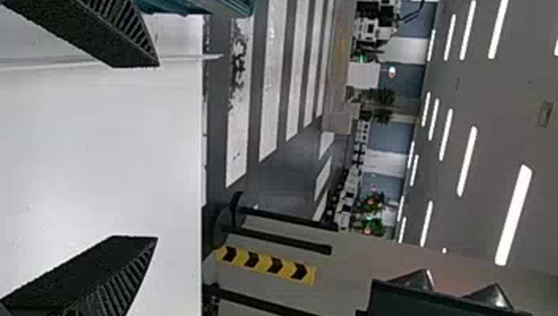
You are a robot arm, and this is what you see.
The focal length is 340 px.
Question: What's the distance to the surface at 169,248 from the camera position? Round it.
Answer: 0.6 m

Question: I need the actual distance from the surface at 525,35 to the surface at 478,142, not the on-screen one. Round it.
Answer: 1.9 m

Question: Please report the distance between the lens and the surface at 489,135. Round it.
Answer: 5.1 m

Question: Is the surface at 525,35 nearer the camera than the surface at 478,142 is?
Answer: yes

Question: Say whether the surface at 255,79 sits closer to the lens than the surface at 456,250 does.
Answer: yes

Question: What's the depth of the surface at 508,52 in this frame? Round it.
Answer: 4.8 m

